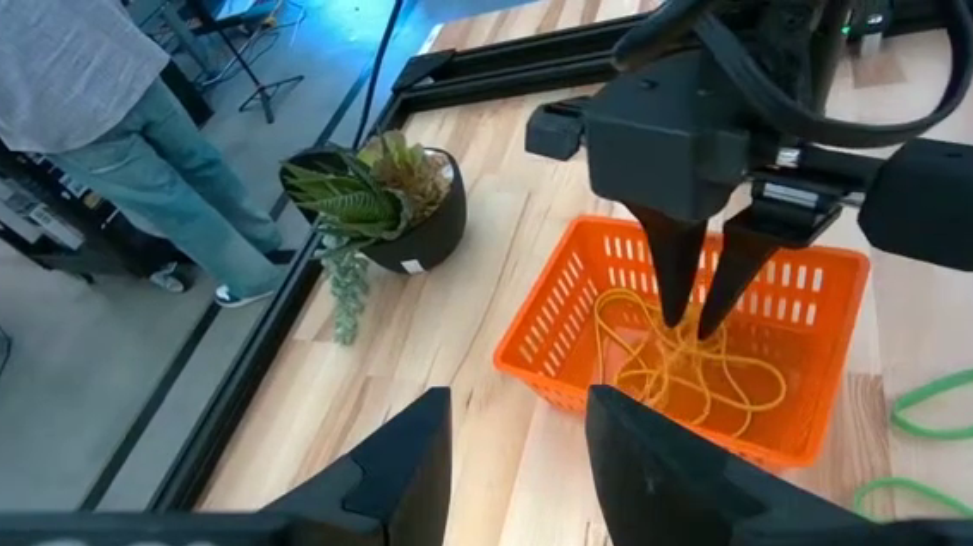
The end-effector-frame vertical offset from the gripper line to the small potted plant comes out to 0.1 in up.
The left-right offset of the slotted bright orange plastic bin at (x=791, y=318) with respect to the end effector is 6.3 in right.
The approach-axis offset between the TCP and the slotted bright orange plastic bin is 7.2 in.
Projected onto the approach axis, the distance from the fingertips to the small potted plant comes to 11.3 in.
